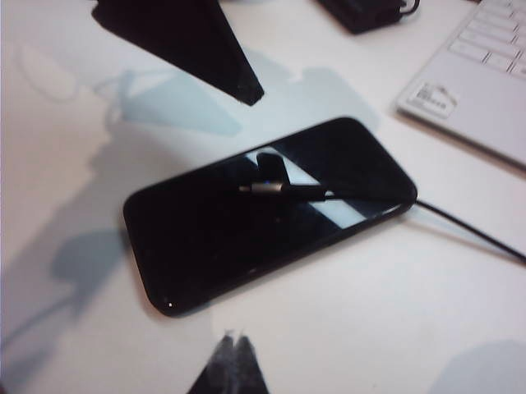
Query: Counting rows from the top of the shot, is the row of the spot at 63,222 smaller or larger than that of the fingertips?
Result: smaller
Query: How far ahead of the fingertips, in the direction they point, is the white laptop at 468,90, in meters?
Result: 0.217
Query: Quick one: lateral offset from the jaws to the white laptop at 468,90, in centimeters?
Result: right 15.2
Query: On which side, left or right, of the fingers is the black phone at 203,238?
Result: left
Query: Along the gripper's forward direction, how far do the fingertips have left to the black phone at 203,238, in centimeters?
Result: 9.9
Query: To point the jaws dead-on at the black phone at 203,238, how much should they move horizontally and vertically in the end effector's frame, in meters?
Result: left 0.028 and down 0.045
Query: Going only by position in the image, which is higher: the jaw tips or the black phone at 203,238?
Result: the black phone at 203,238
